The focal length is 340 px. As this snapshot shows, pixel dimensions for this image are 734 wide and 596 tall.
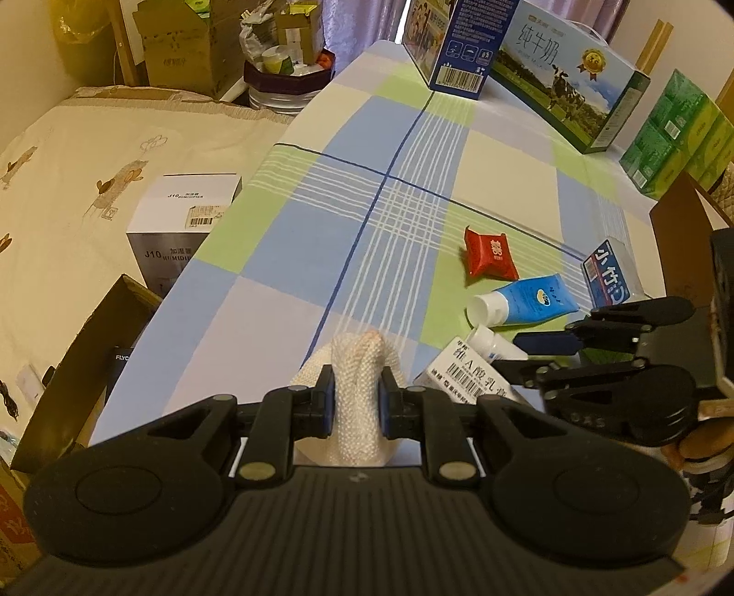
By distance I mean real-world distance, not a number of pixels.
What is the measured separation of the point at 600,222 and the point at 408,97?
33.3 cm

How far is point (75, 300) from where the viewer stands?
1.591 feet

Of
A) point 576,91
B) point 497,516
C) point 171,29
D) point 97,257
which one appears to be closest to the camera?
point 497,516

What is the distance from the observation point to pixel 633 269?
0.891ft

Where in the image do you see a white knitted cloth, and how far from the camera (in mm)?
[357, 367], 137 mm

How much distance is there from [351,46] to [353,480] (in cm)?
172.3

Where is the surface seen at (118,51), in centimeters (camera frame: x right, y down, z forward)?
(-84.1, -83.9, 74.5)

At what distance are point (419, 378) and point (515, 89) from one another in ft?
2.042

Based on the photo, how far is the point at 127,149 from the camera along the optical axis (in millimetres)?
705

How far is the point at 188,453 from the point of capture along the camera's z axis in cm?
6.1

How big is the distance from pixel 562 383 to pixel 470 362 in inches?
2.58

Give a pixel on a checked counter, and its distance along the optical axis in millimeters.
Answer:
(285, 257), 271 millimeters

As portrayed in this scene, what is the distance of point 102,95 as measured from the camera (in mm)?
826

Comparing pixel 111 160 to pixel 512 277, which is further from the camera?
pixel 111 160

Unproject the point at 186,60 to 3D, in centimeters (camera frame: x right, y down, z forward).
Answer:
(-52.6, -70.6, 77.6)

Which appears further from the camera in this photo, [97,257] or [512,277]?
[97,257]

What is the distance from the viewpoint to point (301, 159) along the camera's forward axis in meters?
0.338

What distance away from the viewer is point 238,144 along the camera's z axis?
748mm

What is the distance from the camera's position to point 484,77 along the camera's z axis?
17.72 inches
